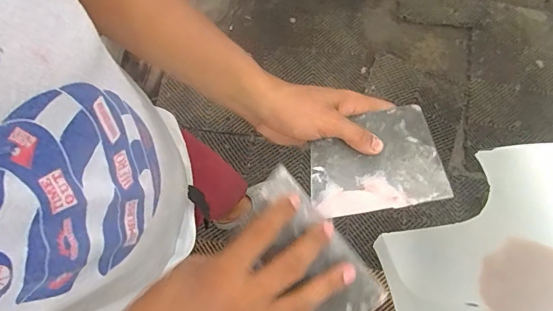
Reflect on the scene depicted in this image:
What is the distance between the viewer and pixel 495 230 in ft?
2.292

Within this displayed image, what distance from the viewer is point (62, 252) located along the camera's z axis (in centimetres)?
31.8

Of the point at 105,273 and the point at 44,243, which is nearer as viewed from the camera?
the point at 44,243

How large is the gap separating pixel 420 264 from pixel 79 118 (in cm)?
82.0

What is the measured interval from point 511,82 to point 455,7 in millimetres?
403

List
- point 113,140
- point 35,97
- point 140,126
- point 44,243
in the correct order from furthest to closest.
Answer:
1. point 140,126
2. point 113,140
3. point 44,243
4. point 35,97

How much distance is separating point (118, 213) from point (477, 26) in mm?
1833

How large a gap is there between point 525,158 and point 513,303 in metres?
0.236

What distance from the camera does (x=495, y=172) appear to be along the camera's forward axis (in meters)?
0.711

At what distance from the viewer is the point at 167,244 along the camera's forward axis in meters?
0.482

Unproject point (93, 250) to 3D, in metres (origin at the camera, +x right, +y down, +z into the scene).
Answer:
(-0.160, 0.083, 0.358)

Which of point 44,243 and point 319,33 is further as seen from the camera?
point 319,33

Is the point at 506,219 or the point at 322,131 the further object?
the point at 506,219

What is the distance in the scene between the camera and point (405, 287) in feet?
3.227

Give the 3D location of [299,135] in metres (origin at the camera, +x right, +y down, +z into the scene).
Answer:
(0.022, -0.020, 0.396)

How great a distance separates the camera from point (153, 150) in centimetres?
41.1

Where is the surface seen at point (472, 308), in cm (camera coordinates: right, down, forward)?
(35.8, 28.1, 74.9)

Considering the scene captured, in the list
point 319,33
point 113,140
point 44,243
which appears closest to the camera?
point 44,243

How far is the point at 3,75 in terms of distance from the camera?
23.2 centimetres

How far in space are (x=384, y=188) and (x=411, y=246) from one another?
1.946 ft

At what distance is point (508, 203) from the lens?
67.9 centimetres

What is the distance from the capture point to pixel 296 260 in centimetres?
30.4

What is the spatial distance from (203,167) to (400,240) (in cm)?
51.8
